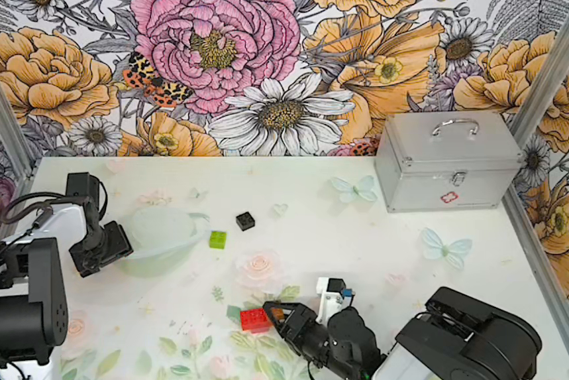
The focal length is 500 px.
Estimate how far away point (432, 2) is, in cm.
96.5
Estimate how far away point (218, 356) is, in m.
0.925
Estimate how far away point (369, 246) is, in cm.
109.3
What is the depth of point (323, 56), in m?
1.055
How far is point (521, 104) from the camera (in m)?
1.154
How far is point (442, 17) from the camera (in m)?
0.995
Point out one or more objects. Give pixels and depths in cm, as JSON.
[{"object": "silver metal case", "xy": [446, 161], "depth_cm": 106.3}]
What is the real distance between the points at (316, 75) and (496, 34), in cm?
36.7
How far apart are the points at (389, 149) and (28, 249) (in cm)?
78.6
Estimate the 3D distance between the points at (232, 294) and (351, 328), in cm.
31.3
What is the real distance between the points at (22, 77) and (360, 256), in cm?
82.3
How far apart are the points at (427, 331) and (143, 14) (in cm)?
77.4
